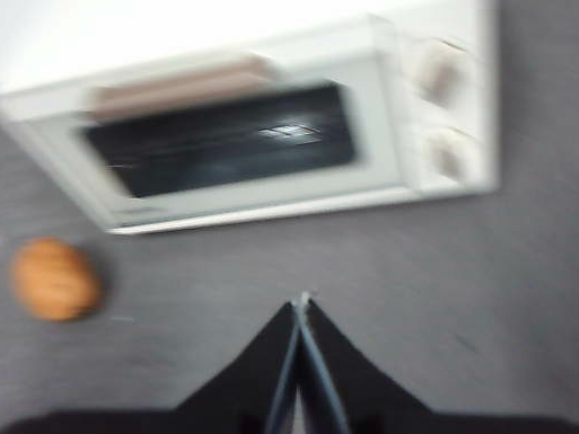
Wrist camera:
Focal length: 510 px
The spot at pixel column 53, row 226 has a depth from the camera of 581 mm.
In the comparison between the spot at pixel column 567, row 97 and the spot at pixel column 248, row 422, the closer to the camera is the spot at pixel column 248, row 422.
The camera is separated from the spot at pixel column 143, row 9 by 409 mm.
The spot at pixel column 93, row 401 is at a depth of 429 mm.
The straight-line distance between the spot at pixel column 459, row 129 and the spot at pixel column 248, row 422 is 347 mm.
distance from the spot at pixel column 440, row 159 to the spot at pixel column 143, row 9 is roughly 264 mm
The range from the camera to the spot at pixel column 459, row 129 is 372 mm.
